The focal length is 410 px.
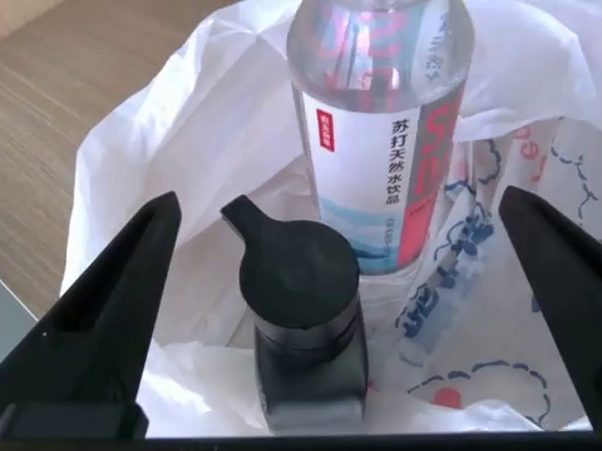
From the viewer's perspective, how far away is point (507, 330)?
207mm

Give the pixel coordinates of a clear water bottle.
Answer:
[383,125]

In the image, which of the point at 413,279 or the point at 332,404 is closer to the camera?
the point at 332,404

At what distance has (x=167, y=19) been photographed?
46.2cm

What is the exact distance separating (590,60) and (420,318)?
0.14m

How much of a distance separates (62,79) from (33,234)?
0.20m

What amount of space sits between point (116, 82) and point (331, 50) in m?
0.35

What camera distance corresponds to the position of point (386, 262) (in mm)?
192

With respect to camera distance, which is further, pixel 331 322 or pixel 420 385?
pixel 420 385

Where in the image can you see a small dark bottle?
[300, 301]

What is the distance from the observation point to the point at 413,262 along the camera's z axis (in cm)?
20.4

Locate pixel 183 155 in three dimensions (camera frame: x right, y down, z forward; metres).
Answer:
(-0.073, -0.044, 0.256)

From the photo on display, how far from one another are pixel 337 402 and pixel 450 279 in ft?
0.40

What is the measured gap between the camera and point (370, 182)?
0.15 m

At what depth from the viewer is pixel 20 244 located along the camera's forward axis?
0.30 meters

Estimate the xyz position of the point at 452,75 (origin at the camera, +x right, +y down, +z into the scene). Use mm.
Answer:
(44, -44, 118)

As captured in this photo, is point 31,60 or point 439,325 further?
point 31,60

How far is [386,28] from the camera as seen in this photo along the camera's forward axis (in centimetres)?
10.4

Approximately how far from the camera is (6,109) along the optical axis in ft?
1.30

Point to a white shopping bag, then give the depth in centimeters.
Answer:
(157, 149), 24.7 centimeters
